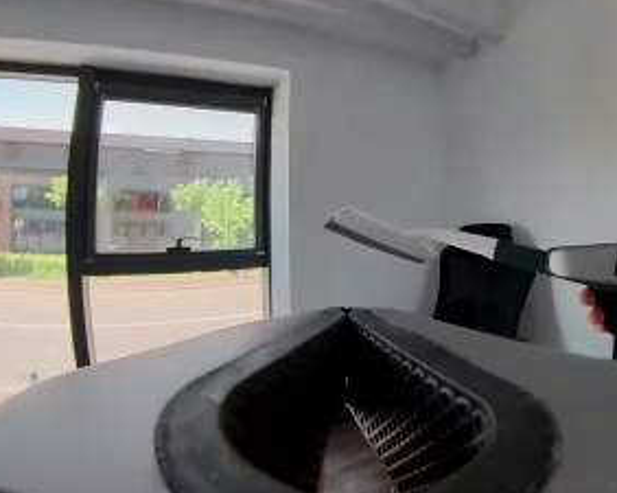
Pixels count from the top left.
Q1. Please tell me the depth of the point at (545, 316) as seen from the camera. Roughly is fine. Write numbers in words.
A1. one hundred thirty-nine centimetres

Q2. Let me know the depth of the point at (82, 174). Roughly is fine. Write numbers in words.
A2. one hundred thirty-four centimetres

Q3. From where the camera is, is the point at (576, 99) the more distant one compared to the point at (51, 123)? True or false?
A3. false

